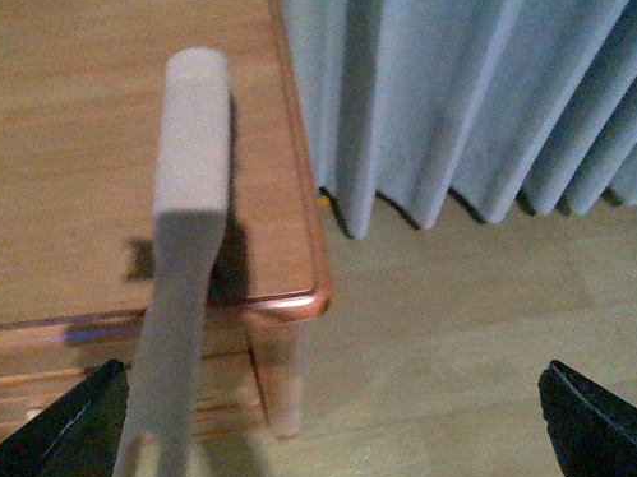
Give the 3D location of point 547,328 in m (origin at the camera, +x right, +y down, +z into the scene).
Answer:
(0.358, 0.142, 0.811)

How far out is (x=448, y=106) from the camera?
0.72m

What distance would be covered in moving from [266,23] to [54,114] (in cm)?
17.3

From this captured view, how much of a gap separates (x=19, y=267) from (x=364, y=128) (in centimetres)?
50.5

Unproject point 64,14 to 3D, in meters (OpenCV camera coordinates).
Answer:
(-0.209, -0.185, 0.414)

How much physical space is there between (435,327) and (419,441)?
0.18 m

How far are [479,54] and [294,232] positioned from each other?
45.1 cm

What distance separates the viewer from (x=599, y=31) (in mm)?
613

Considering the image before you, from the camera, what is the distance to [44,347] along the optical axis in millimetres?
263

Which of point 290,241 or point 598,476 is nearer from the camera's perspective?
point 598,476

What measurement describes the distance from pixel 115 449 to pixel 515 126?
781 mm

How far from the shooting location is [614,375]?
0.77 metres

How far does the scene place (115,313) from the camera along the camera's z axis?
270 mm

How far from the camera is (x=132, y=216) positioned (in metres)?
0.30

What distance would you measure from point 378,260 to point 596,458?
31.39 inches

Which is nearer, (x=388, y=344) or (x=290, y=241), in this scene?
(x=290, y=241)

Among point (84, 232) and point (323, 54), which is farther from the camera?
point (323, 54)

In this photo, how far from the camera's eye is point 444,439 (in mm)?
697

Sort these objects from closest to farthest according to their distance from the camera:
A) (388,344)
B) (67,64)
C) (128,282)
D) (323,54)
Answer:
(128,282) < (67,64) < (323,54) < (388,344)

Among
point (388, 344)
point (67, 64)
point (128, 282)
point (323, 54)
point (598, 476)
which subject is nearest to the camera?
point (598, 476)

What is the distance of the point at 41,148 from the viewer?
0.34 metres

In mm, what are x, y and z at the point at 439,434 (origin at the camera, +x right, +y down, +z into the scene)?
(168, 273, 700)

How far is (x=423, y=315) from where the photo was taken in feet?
2.68
